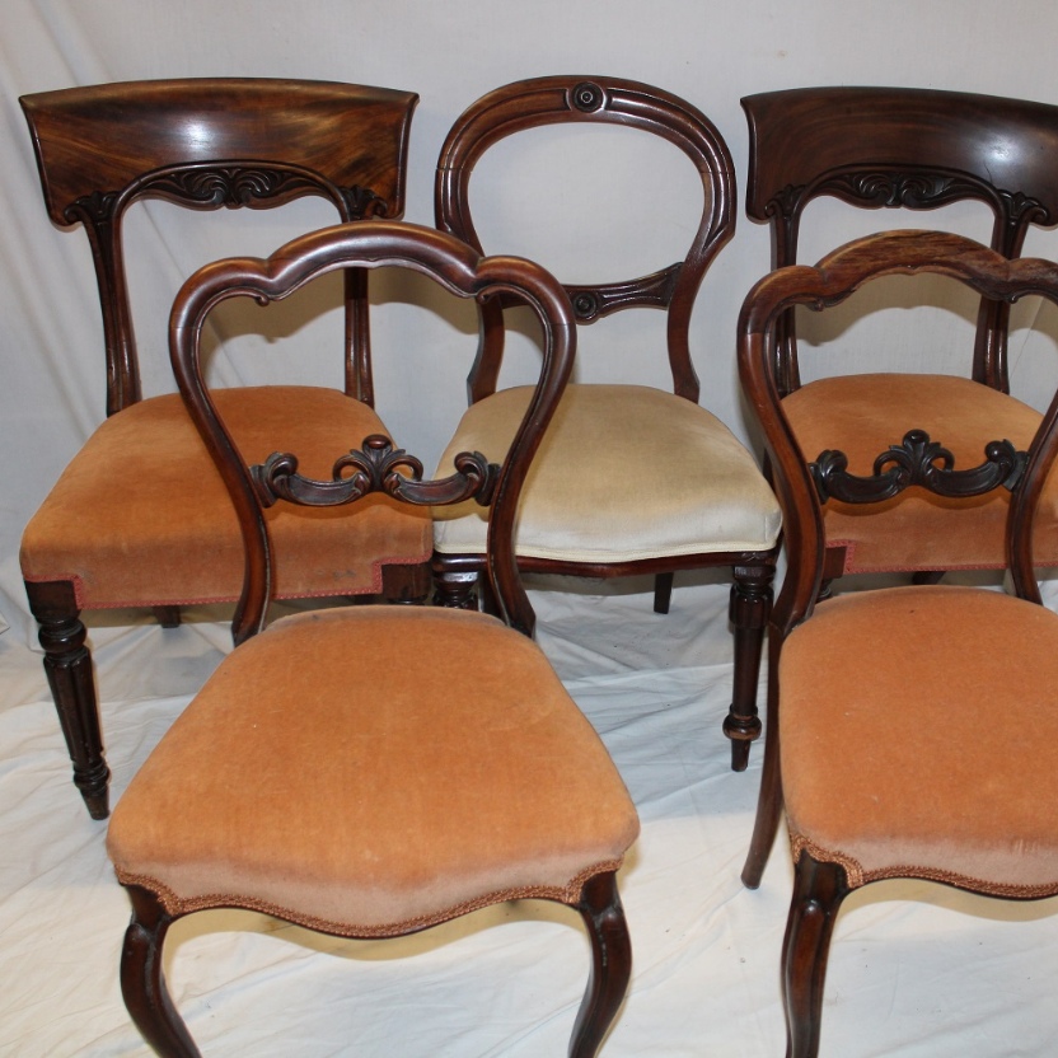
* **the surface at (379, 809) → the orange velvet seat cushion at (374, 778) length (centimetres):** 3
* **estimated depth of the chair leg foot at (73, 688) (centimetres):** 167
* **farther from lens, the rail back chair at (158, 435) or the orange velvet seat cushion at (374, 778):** rail back chair
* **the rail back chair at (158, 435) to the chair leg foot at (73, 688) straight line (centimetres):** 29
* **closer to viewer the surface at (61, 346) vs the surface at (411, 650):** surface at (411, 650)
